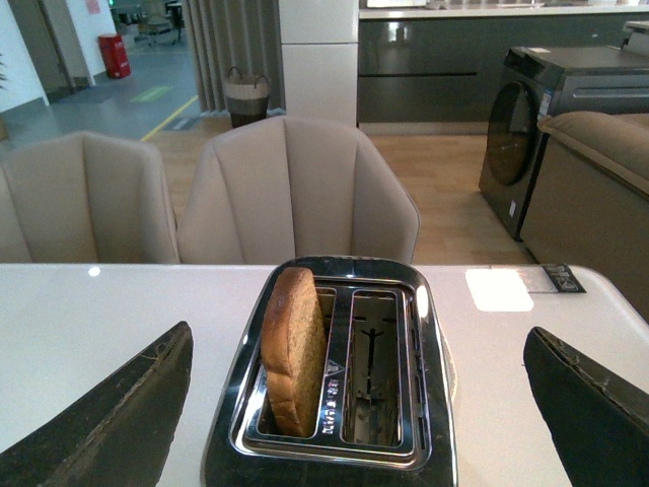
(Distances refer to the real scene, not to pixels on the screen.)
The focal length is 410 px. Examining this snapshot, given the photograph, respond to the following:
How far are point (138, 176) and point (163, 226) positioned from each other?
0.411 ft

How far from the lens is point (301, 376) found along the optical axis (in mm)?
275

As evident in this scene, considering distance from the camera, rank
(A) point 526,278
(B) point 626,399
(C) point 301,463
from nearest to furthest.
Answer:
1. (B) point 626,399
2. (C) point 301,463
3. (A) point 526,278

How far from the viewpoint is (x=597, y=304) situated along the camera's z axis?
62.6 cm

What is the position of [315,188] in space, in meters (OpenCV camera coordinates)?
(-0.019, -0.131, 0.883)

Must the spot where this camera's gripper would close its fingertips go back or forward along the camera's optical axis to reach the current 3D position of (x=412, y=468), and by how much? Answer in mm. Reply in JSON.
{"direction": "forward", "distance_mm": 120}

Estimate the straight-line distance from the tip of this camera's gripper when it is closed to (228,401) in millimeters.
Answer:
190

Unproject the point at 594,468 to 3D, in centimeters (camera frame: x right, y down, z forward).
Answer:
(5.3, 4.3, 7.8)

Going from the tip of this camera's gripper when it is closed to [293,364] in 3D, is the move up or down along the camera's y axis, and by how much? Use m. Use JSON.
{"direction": "down", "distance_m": 0.053}

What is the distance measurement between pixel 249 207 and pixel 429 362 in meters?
0.641

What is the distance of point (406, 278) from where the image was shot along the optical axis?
359mm

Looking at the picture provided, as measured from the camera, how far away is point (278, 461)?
0.740 ft

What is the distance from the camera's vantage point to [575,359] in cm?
8.4

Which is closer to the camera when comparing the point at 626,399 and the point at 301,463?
the point at 626,399

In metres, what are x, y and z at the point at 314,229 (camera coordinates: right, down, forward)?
(-0.021, -0.042, 0.907)

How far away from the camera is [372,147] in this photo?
2.898ft

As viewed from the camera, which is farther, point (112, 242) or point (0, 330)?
point (112, 242)

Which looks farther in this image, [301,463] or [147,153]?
[147,153]

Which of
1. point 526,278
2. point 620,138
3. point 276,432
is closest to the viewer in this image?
point 276,432

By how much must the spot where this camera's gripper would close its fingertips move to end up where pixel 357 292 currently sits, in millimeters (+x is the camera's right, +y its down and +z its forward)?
(21, 16, 251)

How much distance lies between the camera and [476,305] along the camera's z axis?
62.6 centimetres

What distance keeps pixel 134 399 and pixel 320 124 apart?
0.854m

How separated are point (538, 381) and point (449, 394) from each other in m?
0.185

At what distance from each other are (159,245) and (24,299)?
0.753 feet

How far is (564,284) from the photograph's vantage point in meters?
0.658

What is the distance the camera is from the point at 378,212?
0.865 metres

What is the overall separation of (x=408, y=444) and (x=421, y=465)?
0.014 m
